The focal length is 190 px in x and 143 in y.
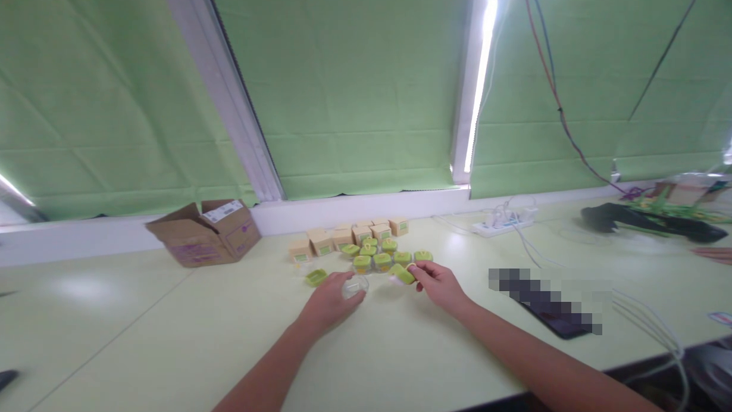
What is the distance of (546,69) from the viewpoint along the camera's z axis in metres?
0.59

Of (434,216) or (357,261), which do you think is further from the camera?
(434,216)

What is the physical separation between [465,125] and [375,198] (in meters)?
0.50

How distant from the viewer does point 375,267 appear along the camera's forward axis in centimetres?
47.3

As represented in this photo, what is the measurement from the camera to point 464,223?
663 mm

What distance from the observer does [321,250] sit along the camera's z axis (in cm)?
58.1

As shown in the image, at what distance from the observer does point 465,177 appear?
0.80 meters

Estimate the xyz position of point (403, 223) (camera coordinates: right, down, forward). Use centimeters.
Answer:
(12.9, 7.7, 64.8)

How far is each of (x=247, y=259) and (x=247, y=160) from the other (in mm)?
430

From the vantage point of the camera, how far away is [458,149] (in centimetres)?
76.2

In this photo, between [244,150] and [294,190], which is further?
[294,190]

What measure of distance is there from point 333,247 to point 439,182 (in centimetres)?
56.1

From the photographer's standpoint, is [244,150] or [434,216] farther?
[434,216]

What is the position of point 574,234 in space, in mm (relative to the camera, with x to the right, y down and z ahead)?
(670, 123, 562)

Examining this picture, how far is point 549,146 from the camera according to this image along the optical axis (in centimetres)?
70.6

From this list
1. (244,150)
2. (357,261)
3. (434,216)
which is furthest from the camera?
(434,216)

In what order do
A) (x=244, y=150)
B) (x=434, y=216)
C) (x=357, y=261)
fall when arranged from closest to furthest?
(x=357, y=261)
(x=244, y=150)
(x=434, y=216)

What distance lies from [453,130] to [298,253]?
802mm

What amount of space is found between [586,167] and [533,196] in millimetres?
315

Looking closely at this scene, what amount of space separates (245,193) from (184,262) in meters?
0.35

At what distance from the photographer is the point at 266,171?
0.73 m

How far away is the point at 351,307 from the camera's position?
1.182 feet

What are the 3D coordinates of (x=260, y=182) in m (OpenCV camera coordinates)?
(-0.376, -0.114, 0.741)
